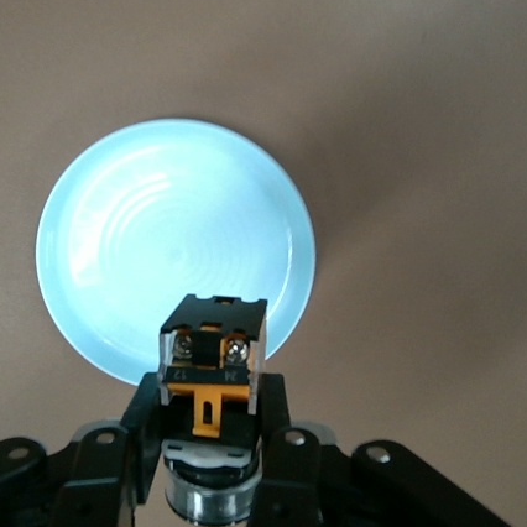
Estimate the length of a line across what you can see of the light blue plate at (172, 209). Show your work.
Actual span: about 18.5 cm
Edges: (38, 274), (308, 217)
Span in the image = sqrt((308 - 38)^2 + (274 - 217)^2) = 276 px
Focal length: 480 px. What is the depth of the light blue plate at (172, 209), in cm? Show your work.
Distance = focal length * actual span / span in the image = 480 * 18.5 / 276 = 32.2 cm
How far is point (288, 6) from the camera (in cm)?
31.5
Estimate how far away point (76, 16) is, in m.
0.311
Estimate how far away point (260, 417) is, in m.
0.136
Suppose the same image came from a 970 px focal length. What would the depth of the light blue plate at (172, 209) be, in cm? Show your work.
Distance = focal length * actual span / span in the image = 970 * 18.5 / 276 = 65.0 cm
